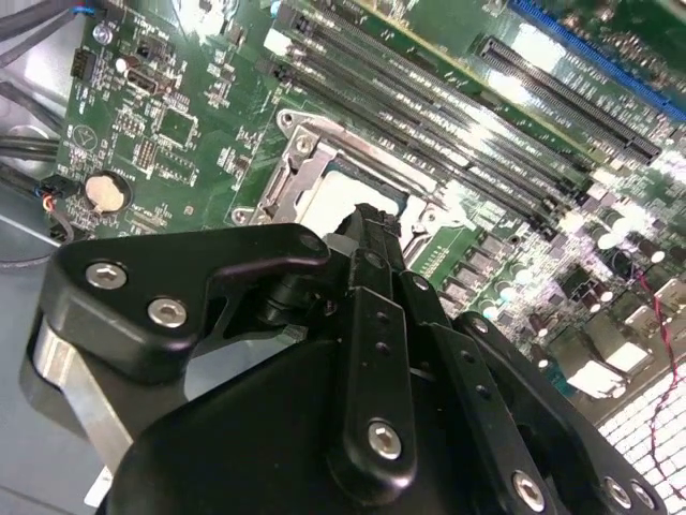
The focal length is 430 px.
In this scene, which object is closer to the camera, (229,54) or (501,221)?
(229,54)

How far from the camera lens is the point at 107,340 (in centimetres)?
6.5

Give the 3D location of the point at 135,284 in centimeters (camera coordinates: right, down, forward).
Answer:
(-3.4, 0.5, 7.1)

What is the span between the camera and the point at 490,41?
0.166 metres

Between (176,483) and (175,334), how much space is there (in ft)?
0.074

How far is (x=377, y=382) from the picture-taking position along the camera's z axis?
73mm

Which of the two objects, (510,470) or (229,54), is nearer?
(510,470)

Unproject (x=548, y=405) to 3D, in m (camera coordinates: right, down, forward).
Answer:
(0.047, 0.034, 0.096)

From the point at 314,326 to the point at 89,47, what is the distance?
0.567 feet

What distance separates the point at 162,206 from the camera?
22.2 centimetres

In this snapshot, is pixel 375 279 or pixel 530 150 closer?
pixel 375 279

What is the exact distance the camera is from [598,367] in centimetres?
20.9

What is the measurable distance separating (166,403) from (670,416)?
0.713ft

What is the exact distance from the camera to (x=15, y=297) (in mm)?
193

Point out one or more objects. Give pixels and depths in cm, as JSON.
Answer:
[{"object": "chip", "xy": [338, 197], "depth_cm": 20.3}]

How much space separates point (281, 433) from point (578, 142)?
185 millimetres

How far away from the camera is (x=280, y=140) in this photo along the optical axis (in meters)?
0.200

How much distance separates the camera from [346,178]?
19.8 centimetres
